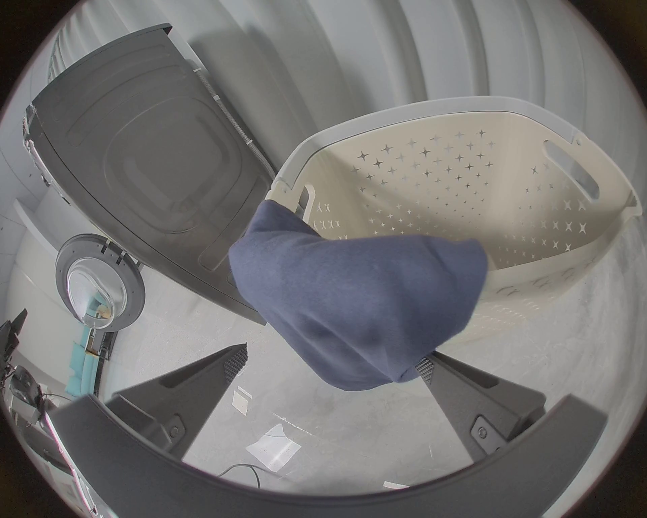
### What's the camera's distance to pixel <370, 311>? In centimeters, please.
~6.9 centimeters.

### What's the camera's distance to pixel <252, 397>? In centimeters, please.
~39.0 centimeters.

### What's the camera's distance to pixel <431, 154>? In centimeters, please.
~23.0 centimeters.

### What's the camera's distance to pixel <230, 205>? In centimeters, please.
~38.1 centimeters.

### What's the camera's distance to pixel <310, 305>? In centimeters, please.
~8.0 centimeters.

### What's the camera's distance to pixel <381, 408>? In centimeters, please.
~27.6 centimeters.

